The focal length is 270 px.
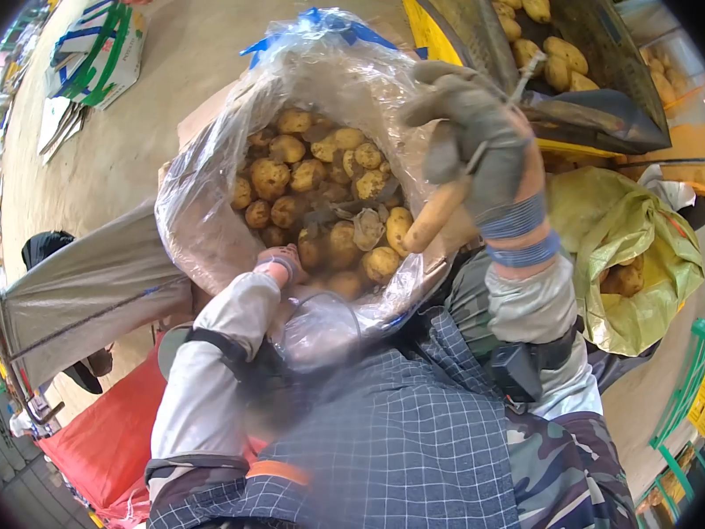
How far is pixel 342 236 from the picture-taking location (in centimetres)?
57.6

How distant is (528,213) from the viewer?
0.480 feet

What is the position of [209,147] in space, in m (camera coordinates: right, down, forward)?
(-0.239, -0.199, 0.381)

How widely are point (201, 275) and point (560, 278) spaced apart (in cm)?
48.1

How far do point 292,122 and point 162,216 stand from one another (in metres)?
0.35

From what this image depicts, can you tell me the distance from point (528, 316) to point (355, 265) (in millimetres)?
419

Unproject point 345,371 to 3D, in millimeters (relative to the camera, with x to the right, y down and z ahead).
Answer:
(-10, 161, 390)

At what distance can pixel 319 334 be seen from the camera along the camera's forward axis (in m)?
0.40

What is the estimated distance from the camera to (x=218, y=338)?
289 mm

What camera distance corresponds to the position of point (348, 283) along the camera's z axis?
0.55 m

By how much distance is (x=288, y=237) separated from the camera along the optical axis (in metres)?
0.61

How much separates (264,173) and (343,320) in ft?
1.24

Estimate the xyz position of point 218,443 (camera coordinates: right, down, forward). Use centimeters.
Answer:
(-12.4, 16.4, 18.7)

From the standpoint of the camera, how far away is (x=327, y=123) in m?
0.60

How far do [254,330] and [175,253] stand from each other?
0.707 ft

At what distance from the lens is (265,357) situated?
415 mm

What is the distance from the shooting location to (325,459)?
18.2 cm
